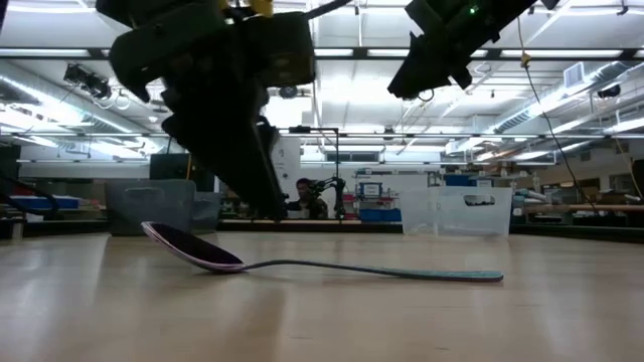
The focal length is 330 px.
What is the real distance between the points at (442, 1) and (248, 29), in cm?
30.8
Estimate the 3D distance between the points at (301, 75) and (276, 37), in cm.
4.2
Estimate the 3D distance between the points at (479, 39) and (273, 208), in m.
0.36
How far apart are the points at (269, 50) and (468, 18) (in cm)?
29.8
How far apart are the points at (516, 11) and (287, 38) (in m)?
0.32
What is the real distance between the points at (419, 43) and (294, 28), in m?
0.24
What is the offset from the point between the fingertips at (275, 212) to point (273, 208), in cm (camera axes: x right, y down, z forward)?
0.2, -0.5, -2.5
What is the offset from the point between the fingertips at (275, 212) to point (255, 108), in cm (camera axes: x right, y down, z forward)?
-0.9, -6.6, -2.4
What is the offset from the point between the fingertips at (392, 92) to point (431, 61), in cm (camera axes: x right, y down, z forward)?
3.4, -2.1, -6.3
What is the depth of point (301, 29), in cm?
22.4
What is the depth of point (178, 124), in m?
0.18
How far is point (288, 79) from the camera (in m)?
0.26
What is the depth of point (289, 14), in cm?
22.5
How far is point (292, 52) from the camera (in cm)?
22.2
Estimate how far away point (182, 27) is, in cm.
14.4
